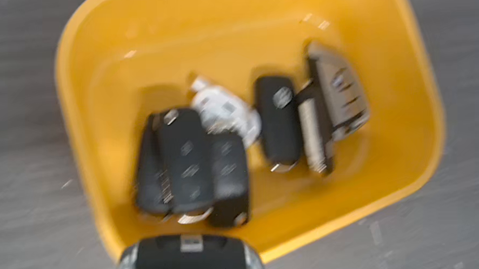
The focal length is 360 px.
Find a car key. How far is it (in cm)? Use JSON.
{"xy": [275, 91], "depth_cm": 27.2}
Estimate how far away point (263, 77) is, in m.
0.271
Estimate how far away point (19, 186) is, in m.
0.234
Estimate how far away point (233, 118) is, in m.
0.258
